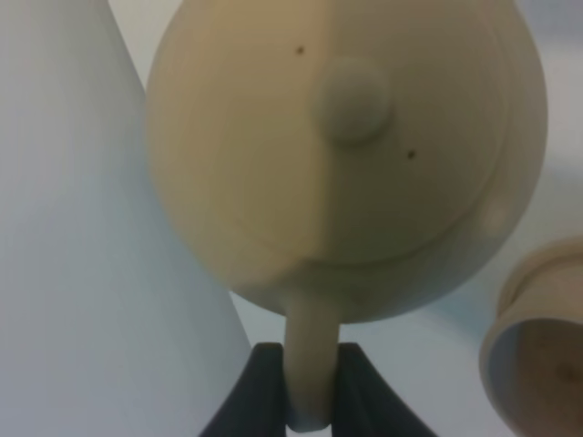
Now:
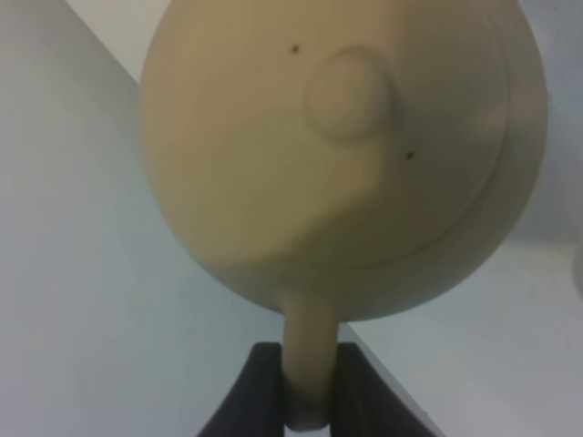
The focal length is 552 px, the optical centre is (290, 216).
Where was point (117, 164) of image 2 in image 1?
[26, 40]
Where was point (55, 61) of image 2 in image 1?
out of view
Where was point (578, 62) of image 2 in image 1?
[547, 80]
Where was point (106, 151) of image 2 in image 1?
[19, 22]
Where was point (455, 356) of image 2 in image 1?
hidden
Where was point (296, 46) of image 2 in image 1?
moved
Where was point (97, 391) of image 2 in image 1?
out of view
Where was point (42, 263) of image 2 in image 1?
out of view
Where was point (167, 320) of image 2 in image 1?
[24, 225]
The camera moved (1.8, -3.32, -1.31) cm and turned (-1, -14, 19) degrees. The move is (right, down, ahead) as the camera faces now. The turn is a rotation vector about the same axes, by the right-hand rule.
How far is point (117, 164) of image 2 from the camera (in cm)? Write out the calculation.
Match in image 1: (26, 40)
Lens distortion: small
Corrected for the turn = (26, 40) rotated by (1, 14, -19) degrees = (135, 112)
Disparity in y = 112 - 164 = -52 px
Pixels from centre = 112 - 216 = -104 px
Depth = (focal length * move down - pixels from centre * move ahead) / disparity = (552 * (-3.32) - (-104) * (-1.31)) / (-52) = (-1832.64 - 136.24) / (-52) = -1968.88 / (-52) = 37.9 cm
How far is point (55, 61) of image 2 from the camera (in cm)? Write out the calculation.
Match in image 1: out of view, so can't triangulate
Depth: about 38.7 cm
